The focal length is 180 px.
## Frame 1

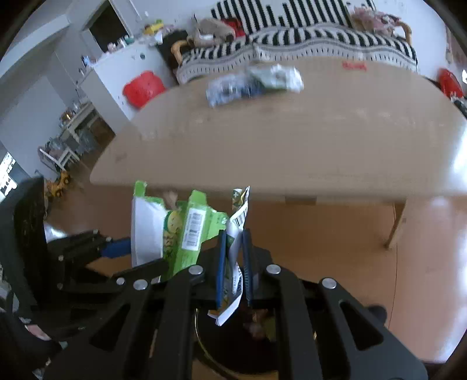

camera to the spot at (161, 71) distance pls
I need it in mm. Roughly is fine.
1384 mm.
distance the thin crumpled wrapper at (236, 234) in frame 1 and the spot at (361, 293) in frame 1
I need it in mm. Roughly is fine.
560 mm.
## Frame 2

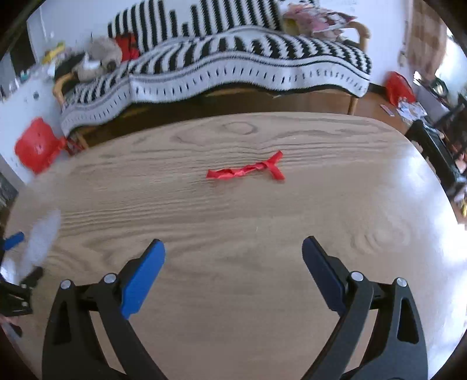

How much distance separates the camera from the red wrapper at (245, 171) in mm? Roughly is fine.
183 mm.
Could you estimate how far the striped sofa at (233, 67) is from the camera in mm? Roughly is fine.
547 mm.
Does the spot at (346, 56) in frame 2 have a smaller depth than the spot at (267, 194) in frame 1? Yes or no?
No.
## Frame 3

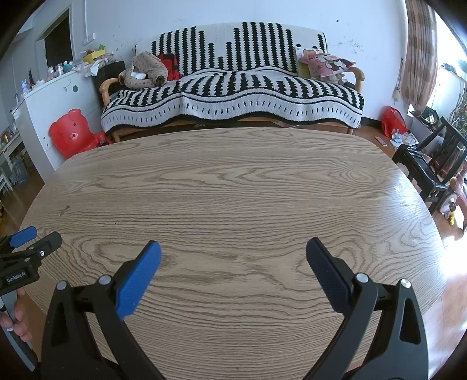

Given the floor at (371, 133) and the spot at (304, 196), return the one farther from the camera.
The floor at (371, 133).
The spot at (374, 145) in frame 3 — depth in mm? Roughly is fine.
420 mm.
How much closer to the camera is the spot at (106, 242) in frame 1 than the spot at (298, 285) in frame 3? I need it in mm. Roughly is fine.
47 mm.
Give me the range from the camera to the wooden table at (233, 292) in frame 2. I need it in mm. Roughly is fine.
124 mm.
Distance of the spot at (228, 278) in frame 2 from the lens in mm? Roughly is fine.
131 mm.
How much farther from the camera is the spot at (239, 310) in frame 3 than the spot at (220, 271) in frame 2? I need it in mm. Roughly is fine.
38 mm.
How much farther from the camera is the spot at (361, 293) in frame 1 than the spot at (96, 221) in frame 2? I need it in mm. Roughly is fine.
211 mm.
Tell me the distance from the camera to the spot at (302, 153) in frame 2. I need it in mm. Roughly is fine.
196 mm.
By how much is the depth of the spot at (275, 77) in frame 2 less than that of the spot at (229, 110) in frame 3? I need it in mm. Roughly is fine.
297 mm.
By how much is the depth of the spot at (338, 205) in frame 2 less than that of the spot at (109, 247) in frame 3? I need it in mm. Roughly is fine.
76 mm.
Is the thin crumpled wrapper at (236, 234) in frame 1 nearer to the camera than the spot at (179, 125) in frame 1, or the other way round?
The thin crumpled wrapper at (236, 234) in frame 1.
